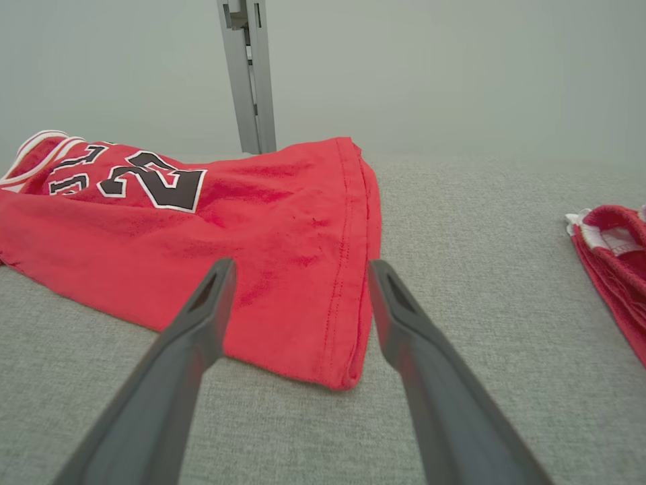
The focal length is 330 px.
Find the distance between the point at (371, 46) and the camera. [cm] 57.2 cm.
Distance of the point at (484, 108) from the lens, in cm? 63.4 cm.
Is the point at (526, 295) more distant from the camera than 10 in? No.
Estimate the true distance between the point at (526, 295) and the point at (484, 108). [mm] 532 mm.
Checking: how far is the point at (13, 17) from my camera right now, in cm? 53.6 cm.
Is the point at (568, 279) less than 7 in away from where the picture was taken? No.
